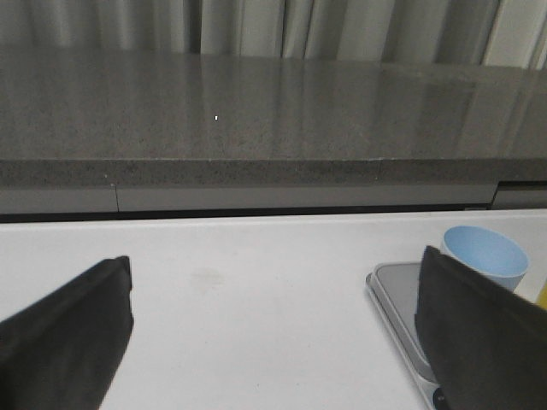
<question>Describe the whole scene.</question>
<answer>A mostly empty white surface is seen between two dark, blurry gripper fingers. On the right are a light blue, round container, a flat object with a grey top and a bit of something yellow at the edge. Behind the surface is a dark, speckled slab with pale, vertical folds or panels above it.</answer>
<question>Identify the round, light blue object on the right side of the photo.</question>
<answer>It looks like a light blue plastic cup or small bowl.</answer>
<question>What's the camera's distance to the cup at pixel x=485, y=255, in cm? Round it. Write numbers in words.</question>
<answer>Forty-two centimetres.</answer>
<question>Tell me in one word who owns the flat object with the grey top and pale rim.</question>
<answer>Unknown</answer>
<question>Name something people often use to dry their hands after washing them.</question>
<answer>A towel</answer>
